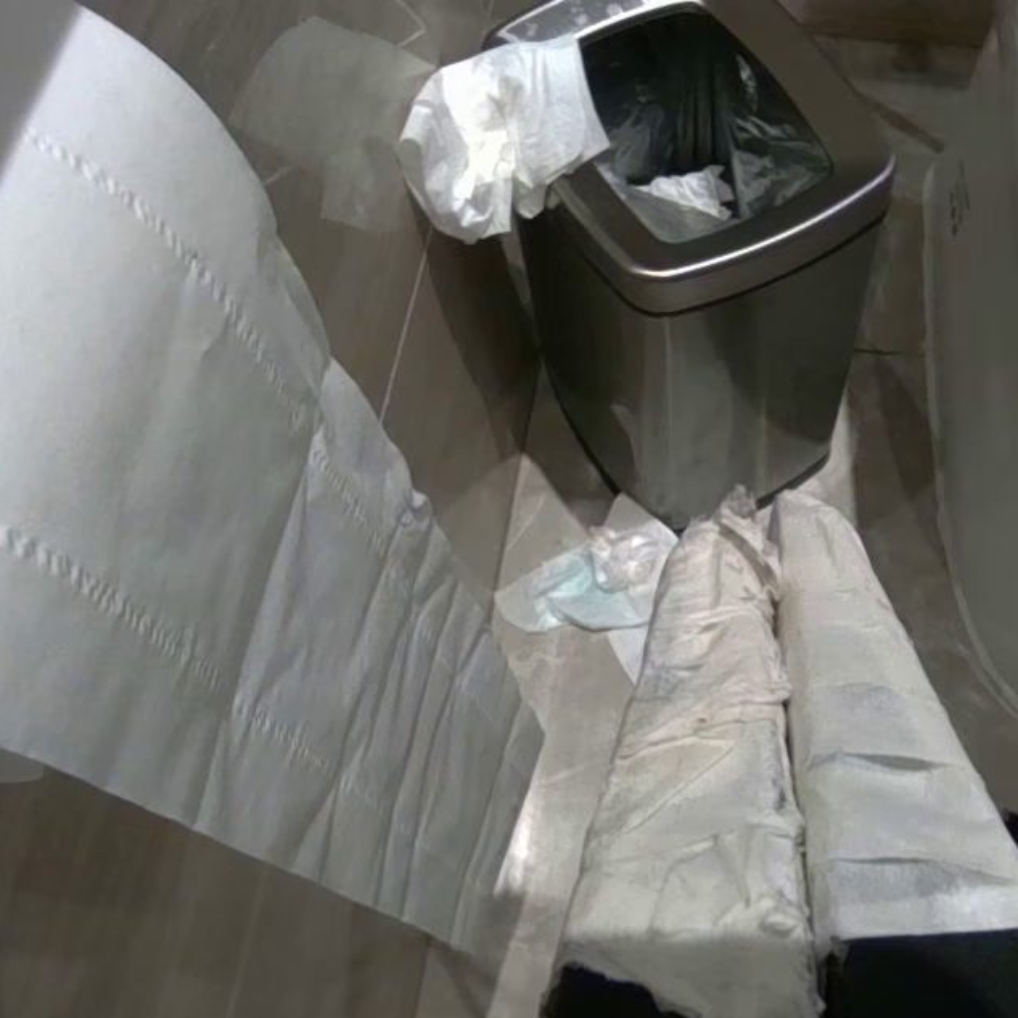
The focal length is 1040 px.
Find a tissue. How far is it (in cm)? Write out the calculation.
Location: (500, 126)
Endpoints: (404, 172), (593, 109)
Size in the image = √((593 − 404)² + (172 − 109)²) = 199 px
Physical size ≈ 10.6 cm
Distance = focal length × physical size ÷ size in the image = 1040 × 10.6 ÷ 199 = 55.4 cm
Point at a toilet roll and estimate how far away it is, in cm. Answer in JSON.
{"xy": [36, 533], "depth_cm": 13.6}
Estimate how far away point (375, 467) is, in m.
0.25
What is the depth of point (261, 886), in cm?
43.9
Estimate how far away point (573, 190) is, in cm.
56.4
